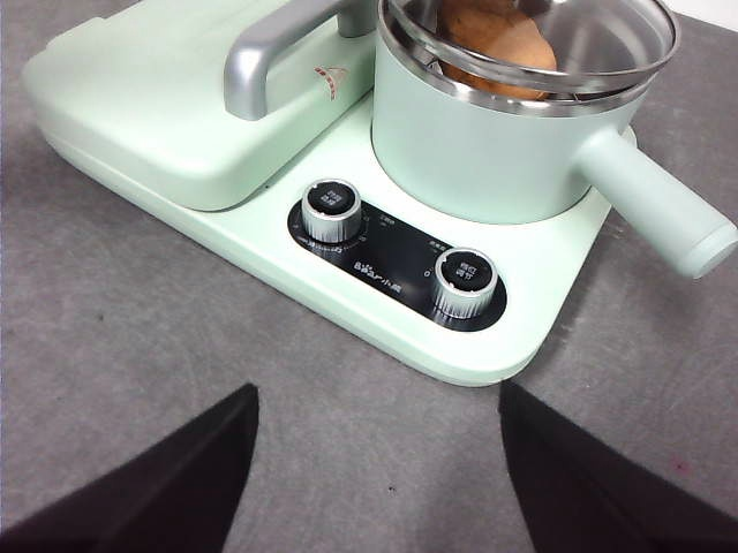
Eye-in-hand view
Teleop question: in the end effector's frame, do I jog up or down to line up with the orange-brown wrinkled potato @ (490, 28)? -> Up.
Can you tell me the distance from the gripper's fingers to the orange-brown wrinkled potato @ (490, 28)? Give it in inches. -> 9.9 inches.
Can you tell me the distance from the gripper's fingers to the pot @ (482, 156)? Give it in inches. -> 7.3 inches.
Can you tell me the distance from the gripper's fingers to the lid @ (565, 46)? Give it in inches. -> 11.6 inches.
